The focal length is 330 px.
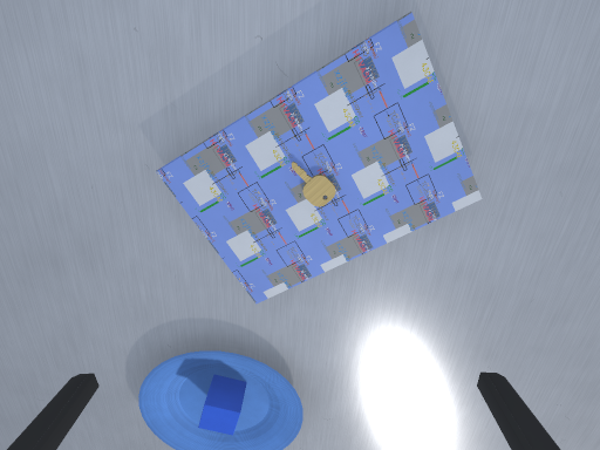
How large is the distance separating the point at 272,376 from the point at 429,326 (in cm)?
17.6

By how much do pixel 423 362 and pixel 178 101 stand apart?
357 mm

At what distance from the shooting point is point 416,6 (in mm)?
231

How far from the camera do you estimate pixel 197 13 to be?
0.777 feet

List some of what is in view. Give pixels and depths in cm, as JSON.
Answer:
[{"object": "book", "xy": [341, 137], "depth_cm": 25.1}, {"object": "key", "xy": [315, 186], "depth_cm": 26.4}, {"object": "cube", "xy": [223, 404], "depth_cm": 34.7}, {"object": "plate", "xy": [186, 393], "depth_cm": 39.1}]

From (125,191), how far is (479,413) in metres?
0.460

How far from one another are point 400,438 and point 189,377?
0.274 m

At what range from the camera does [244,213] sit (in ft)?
0.916

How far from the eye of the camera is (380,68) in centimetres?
23.1

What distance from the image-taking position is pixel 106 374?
38.8 centimetres

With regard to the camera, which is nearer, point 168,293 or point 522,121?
point 522,121

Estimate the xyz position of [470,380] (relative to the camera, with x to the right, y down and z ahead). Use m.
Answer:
(0.193, 0.176, 0.375)

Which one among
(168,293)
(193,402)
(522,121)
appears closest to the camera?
(522,121)

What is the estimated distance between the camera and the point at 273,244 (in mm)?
290

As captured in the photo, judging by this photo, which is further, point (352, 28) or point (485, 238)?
point (485, 238)

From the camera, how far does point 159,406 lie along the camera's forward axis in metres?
0.390

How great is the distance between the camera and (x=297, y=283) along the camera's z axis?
306 millimetres

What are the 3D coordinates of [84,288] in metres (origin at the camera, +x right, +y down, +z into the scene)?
(-0.219, 0.065, 0.338)
